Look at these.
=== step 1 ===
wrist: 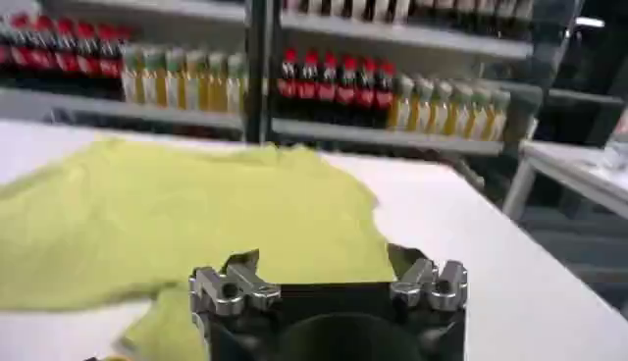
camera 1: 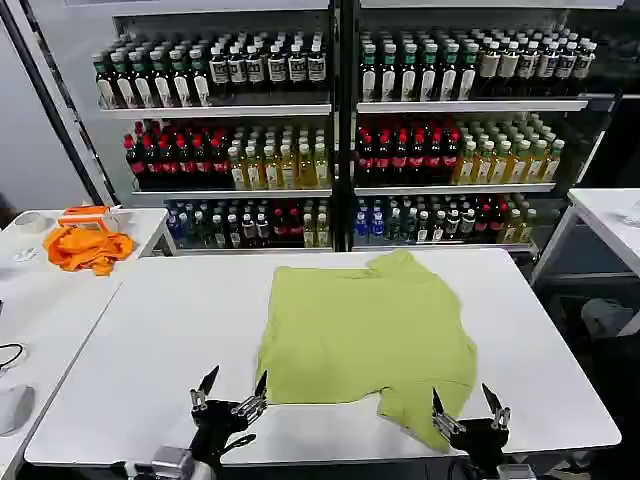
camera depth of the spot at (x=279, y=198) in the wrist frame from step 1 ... 488 mm
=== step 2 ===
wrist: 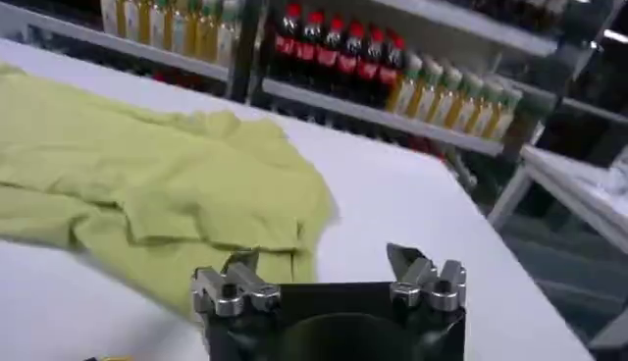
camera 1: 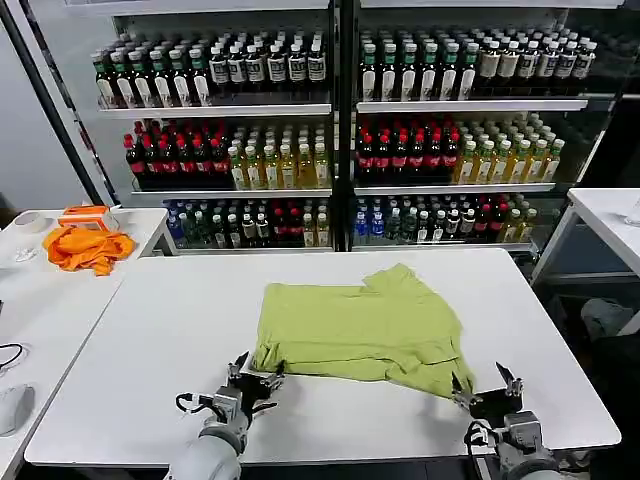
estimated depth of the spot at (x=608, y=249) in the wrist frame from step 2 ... 2183 mm
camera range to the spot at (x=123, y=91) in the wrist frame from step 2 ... 513 mm
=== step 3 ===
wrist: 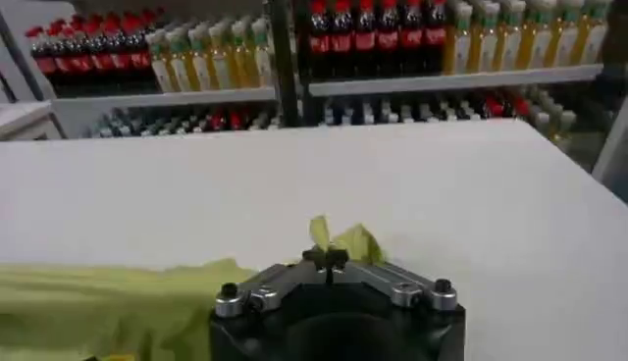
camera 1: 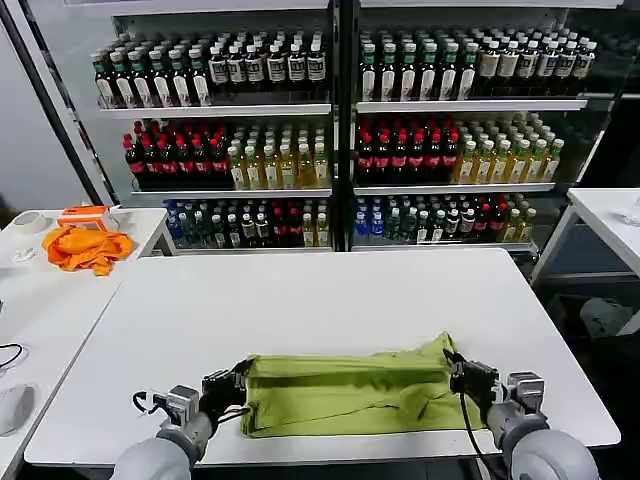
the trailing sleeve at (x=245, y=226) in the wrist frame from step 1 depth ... 408 mm
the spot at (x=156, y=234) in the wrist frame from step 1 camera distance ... 367 mm
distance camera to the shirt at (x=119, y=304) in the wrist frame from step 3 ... 283 mm
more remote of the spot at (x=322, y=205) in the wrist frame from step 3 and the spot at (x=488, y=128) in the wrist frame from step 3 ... The spot at (x=488, y=128) in the wrist frame from step 3
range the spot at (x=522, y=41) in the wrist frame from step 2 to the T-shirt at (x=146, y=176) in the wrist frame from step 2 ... 1172 mm
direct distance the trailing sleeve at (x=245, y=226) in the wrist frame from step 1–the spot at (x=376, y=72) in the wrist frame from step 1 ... 926 mm
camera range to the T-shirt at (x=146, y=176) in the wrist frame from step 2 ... 341 mm
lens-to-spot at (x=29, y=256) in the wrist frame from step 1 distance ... 311 mm
